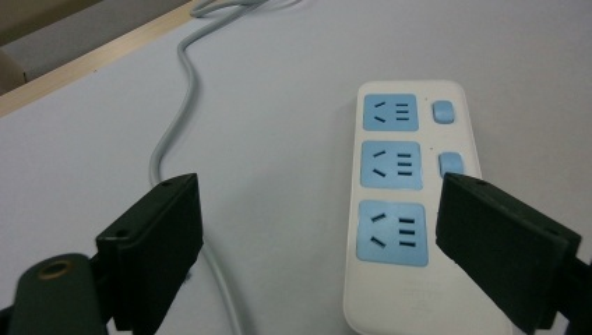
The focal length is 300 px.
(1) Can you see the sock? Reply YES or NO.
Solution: NO
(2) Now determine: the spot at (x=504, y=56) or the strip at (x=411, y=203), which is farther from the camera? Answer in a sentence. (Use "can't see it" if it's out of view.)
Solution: Checking the spot at (x=504, y=56) against the strip at (x=411, y=203), the farther from the camera turns out to be the spot at (x=504, y=56).
